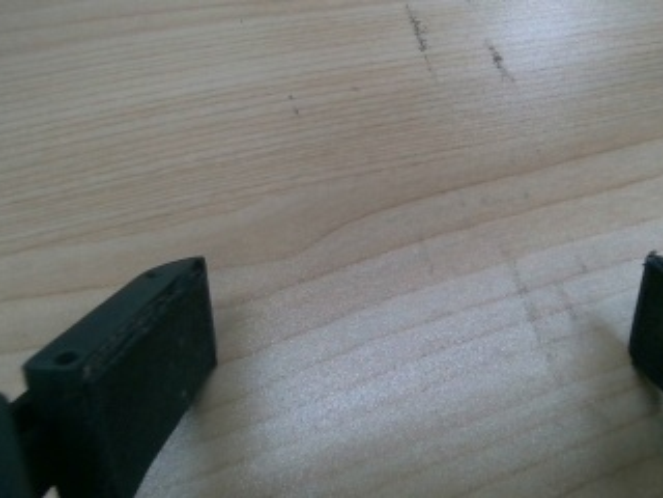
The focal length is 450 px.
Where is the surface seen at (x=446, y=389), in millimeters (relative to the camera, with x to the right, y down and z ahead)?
(24, 29, 92)

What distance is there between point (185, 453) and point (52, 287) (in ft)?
0.17

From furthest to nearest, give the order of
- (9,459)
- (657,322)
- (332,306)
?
1. (332,306)
2. (657,322)
3. (9,459)

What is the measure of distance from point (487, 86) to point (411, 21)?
1.42 inches

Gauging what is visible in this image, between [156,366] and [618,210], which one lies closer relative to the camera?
[156,366]

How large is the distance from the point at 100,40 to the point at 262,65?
55 mm

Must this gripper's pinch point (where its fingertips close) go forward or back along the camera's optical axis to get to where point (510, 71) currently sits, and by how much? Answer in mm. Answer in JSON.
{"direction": "forward", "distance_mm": 19}

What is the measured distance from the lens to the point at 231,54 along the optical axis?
0.14 meters

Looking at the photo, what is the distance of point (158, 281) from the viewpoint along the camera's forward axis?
3.05 inches

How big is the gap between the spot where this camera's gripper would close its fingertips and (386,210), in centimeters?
1.8

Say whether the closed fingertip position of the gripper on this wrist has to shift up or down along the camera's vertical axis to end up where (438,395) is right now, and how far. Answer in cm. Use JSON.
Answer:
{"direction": "down", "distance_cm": 2.3}

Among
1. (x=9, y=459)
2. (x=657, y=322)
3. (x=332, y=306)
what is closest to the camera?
(x=9, y=459)

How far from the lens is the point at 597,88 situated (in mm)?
125

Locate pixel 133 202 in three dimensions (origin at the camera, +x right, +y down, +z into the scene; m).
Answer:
(-0.051, -0.012, 0.122)

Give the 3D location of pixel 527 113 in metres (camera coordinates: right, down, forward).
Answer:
(0.056, -0.039, 0.123)

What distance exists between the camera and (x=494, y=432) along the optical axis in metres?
0.09

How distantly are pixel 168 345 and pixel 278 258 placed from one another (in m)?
0.04

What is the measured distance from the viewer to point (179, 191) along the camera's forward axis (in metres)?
0.12

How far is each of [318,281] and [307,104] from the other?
56 millimetres

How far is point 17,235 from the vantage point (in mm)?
120

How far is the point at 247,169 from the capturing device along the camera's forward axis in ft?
0.40

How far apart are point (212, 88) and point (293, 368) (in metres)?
0.09

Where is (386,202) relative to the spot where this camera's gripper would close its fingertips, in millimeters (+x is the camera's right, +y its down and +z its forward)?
(-6, -19, 2)

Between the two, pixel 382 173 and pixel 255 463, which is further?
pixel 382 173

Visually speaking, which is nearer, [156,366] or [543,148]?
[156,366]

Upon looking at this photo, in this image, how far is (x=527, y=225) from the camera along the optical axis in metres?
0.11

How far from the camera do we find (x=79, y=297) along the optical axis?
11.1 centimetres
